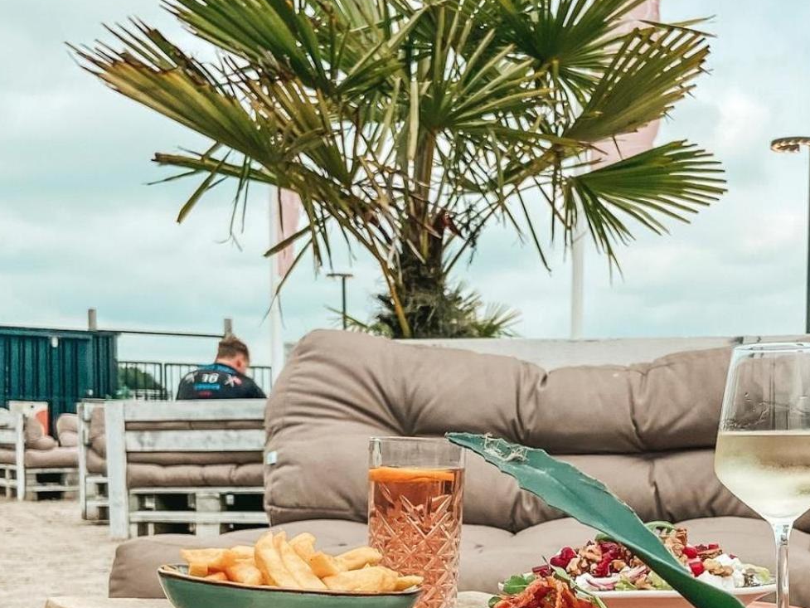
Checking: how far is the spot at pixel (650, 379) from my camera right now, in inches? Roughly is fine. 122 in
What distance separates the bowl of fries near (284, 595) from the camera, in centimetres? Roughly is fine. 121 cm
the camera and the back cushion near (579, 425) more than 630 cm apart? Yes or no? No
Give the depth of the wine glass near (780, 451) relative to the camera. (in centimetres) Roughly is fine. 116 cm
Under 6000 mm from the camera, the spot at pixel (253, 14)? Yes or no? Yes
